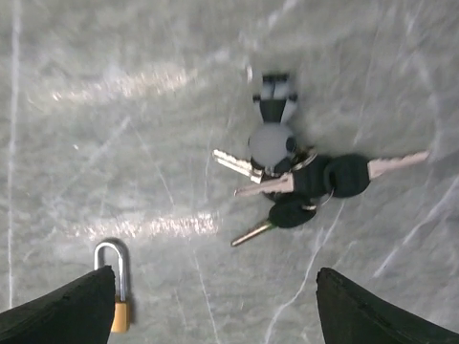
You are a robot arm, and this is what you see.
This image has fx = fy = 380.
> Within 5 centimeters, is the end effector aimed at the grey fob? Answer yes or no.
yes
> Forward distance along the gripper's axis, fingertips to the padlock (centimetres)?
about 8.7 centimeters
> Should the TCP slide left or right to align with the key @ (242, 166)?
right
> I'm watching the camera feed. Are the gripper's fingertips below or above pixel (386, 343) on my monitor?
above
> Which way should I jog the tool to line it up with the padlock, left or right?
left
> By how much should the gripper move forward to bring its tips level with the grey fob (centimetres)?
about 9.6 centimeters
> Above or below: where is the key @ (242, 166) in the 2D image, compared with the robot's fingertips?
above
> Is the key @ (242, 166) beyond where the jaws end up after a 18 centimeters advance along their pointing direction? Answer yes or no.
no
